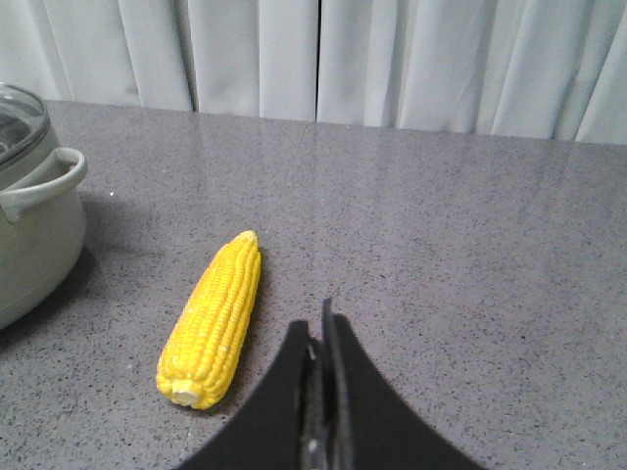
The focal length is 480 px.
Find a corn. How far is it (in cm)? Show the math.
Position in the image: (216, 318)
Opposite edges: (185, 306), (247, 330)
Size in pixels = √((247 - 185)² + (330 - 306)²) = 66 px
Physical size ≈ 4.9 cm
Distance = focal length · physical size / size in pixels = 480 · 4.9 / 66 = 35.6 cm
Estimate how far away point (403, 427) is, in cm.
7.1
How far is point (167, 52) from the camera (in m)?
0.73
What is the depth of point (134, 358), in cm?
36.9
